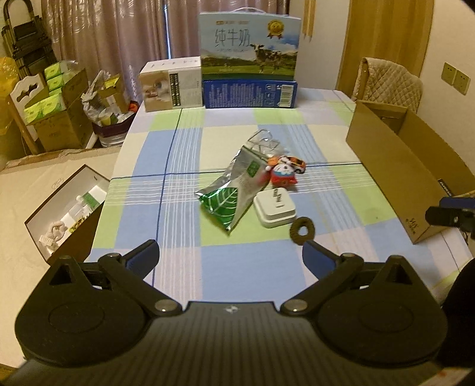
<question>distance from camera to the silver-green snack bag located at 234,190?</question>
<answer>I'd estimate 0.366 meters.</answer>
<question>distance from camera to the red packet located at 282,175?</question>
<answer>I'd estimate 0.402 meters.</answer>
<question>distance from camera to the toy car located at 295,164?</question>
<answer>I'd estimate 0.451 meters.</answer>
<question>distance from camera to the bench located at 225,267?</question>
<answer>I'd estimate 0.314 meters.</answer>
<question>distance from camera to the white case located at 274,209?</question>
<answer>I'd estimate 0.354 meters.</answer>
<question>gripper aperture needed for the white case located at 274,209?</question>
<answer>Roughly 0.067 meters.</answer>
